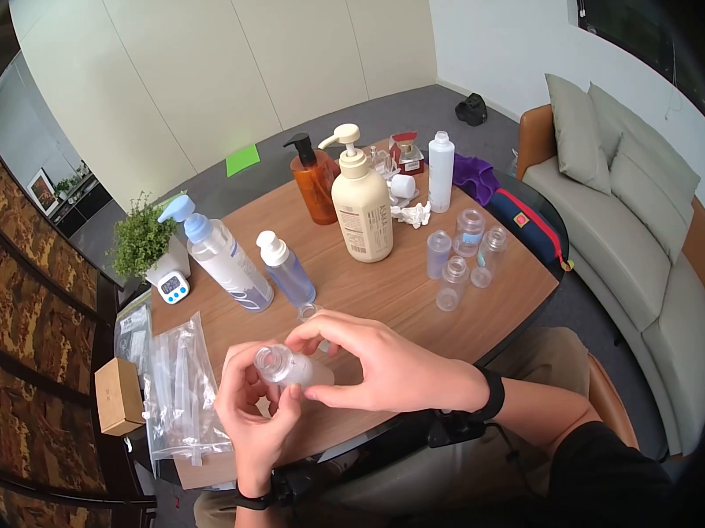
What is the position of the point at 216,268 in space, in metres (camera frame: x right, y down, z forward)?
(-0.190, 0.007, 0.346)

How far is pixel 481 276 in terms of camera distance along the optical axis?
42.0 cm

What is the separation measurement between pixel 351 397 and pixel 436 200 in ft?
1.31

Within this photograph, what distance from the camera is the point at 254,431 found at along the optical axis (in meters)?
0.21

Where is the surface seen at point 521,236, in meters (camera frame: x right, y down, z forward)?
(0.332, -0.054, 0.454)

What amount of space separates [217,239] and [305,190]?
0.694 feet

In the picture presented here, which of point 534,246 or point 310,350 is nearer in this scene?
point 310,350

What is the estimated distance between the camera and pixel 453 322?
0.39m

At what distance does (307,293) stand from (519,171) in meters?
1.08

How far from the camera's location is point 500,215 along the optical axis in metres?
0.49

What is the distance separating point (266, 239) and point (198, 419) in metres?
0.33

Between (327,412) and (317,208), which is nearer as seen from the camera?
(327,412)

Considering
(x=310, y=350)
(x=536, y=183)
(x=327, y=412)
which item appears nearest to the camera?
(x=310, y=350)

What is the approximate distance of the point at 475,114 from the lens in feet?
6.29

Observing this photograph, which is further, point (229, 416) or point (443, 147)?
point (443, 147)

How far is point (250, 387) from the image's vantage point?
0.847 feet

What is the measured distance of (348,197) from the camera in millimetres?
347

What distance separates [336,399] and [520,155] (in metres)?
1.18

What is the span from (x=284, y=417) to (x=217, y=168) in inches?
98.02

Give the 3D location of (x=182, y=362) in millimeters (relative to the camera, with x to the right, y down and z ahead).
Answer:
(-313, 186, 408)

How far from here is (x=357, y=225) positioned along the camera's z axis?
1.260 feet

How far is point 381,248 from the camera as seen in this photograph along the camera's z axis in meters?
0.44

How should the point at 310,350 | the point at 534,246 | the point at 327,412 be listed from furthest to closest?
1. the point at 534,246
2. the point at 327,412
3. the point at 310,350
